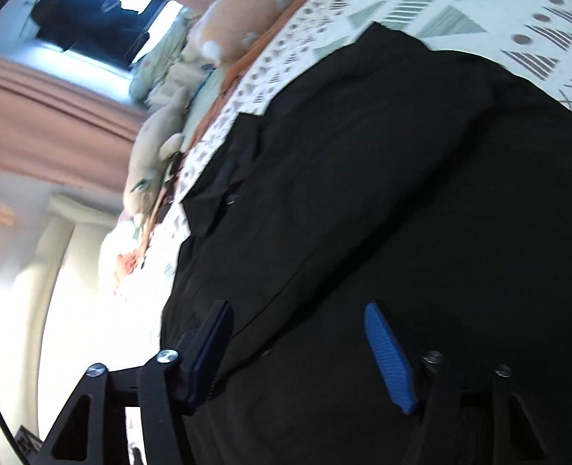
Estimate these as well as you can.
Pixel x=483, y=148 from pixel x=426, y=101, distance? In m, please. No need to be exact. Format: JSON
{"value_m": 0.04}

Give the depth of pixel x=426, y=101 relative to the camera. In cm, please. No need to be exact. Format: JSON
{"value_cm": 12}

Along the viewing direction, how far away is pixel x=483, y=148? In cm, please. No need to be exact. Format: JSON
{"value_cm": 10}

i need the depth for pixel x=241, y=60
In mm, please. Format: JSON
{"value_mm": 573}

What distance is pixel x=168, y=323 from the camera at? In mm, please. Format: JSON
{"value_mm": 367}

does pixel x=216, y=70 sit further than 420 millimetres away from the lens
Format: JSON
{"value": true}

